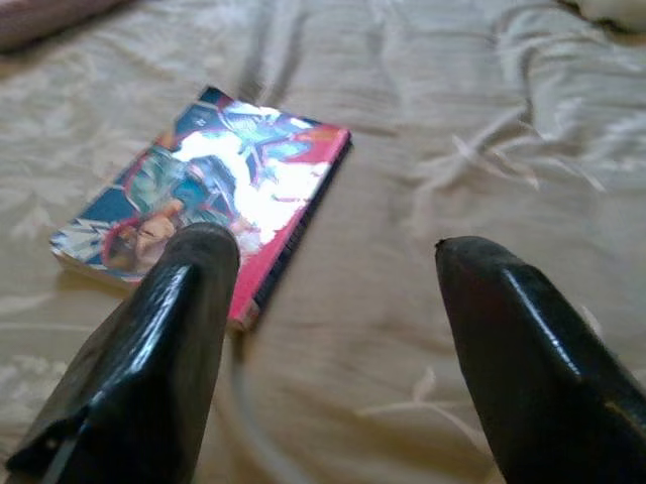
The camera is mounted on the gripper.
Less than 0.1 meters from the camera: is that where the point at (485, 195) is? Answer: No
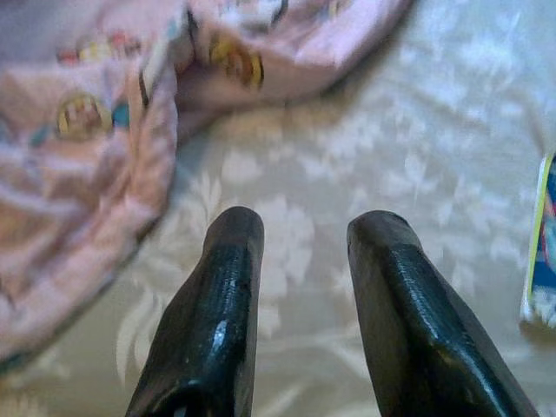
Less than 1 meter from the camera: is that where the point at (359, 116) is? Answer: Yes
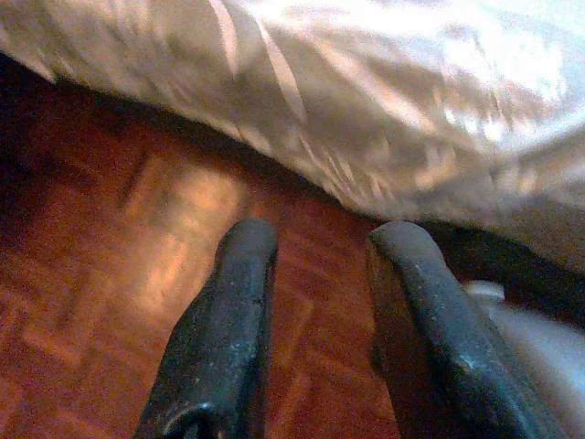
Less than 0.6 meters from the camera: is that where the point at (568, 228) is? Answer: Yes
